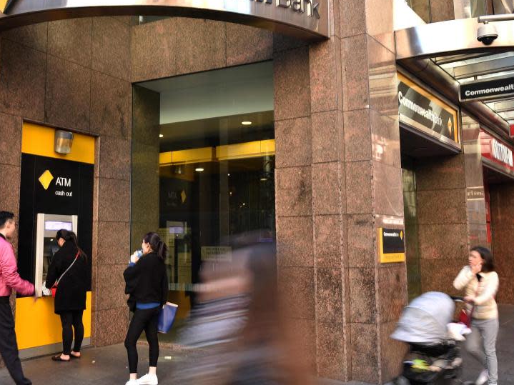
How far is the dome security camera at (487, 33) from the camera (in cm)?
752.0
